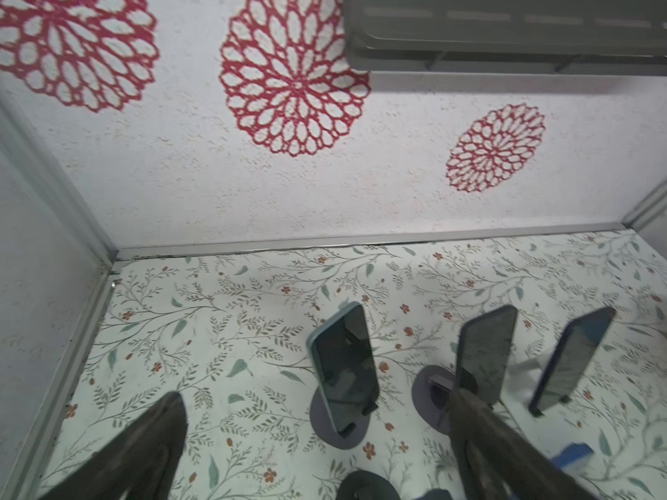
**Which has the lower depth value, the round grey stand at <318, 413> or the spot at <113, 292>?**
the round grey stand at <318, 413>

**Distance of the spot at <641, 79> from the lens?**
463 millimetres

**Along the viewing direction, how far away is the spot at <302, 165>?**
478 millimetres

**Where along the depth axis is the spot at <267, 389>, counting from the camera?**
397 millimetres

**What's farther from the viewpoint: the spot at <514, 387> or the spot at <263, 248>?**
the spot at <263, 248>

